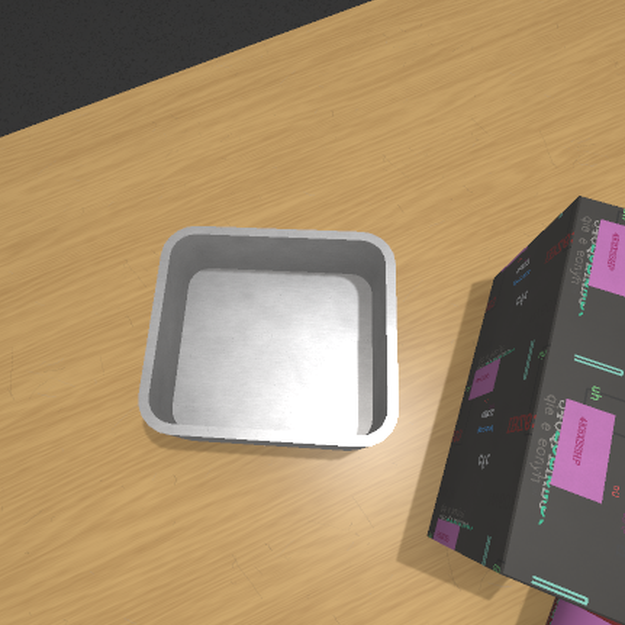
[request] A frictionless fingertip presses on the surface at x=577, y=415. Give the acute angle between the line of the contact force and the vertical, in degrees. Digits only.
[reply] 0
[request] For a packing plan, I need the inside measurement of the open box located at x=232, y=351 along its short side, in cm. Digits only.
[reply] 11.6
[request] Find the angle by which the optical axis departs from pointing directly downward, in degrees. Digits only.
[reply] 19
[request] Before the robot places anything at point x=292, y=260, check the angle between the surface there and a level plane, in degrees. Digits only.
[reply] 90
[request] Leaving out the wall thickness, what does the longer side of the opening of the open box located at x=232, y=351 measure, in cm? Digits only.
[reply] 13.2
